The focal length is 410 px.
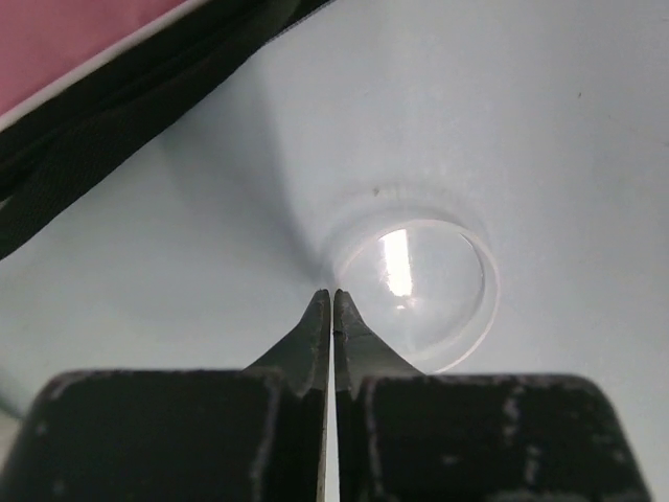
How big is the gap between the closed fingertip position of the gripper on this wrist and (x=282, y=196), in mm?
43

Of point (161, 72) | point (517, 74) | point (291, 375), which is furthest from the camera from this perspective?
point (517, 74)

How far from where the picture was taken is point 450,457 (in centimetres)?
3.1

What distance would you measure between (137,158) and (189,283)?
4.9cm

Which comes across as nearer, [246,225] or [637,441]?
[246,225]

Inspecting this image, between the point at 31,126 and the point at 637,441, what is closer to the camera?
the point at 31,126

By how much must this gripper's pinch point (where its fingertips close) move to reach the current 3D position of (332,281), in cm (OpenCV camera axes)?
(0.0, -0.7, 1.1)

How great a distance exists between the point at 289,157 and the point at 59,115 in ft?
0.227

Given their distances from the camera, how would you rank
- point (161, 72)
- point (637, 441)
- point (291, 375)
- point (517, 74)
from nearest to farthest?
1. point (291, 375)
2. point (161, 72)
3. point (517, 74)
4. point (637, 441)

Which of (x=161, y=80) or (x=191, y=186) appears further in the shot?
(x=191, y=186)

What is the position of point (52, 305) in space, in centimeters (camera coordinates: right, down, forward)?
(-11.0, 2.0, 15.6)

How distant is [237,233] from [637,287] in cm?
16.5

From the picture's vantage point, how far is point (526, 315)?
17.1cm

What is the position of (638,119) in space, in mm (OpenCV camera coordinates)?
(108, -48, 145)

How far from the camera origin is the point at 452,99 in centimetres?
13.9

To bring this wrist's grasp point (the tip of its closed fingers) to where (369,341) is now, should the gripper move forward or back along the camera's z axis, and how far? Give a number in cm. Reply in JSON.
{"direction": "back", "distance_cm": 5.2}

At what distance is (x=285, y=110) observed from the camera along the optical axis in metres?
0.137

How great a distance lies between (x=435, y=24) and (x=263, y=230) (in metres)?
0.090

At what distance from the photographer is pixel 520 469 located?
3.0 cm

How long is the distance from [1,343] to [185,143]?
11.2cm

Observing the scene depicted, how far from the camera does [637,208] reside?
15.7 cm

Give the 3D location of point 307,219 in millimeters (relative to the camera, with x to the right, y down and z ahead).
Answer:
(-11, -13, 151)

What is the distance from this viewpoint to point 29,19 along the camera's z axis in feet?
0.368

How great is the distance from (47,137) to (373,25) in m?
0.105

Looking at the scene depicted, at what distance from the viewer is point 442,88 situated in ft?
0.451

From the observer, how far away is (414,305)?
166 mm

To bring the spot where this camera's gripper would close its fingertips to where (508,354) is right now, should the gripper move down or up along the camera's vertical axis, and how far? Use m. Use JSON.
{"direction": "down", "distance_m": 0.026}
